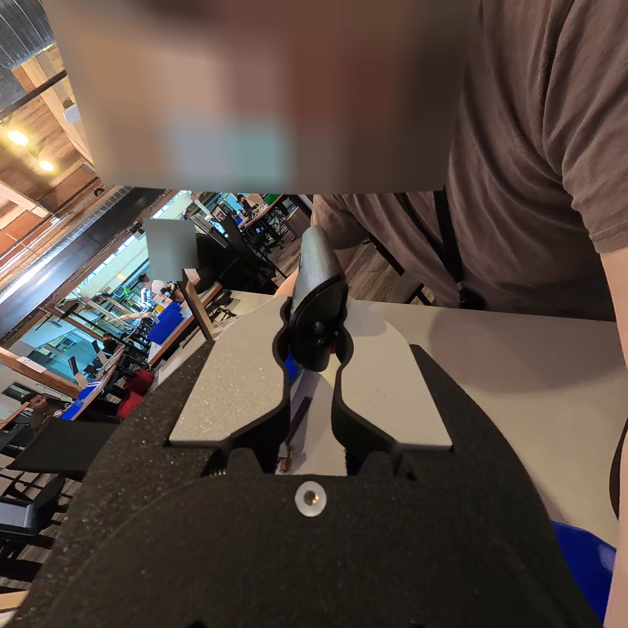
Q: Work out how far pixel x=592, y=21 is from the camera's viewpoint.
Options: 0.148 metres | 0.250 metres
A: 0.148 metres
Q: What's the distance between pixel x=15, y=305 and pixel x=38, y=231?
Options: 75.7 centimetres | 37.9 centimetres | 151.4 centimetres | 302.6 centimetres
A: 151.4 centimetres
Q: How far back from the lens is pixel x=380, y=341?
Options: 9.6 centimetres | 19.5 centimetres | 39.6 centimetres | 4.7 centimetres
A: 9.6 centimetres
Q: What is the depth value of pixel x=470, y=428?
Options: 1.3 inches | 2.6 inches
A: 2.6 inches
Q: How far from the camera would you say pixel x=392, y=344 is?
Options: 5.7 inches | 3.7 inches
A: 3.7 inches
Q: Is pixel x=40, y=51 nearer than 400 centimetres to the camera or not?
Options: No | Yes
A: Yes
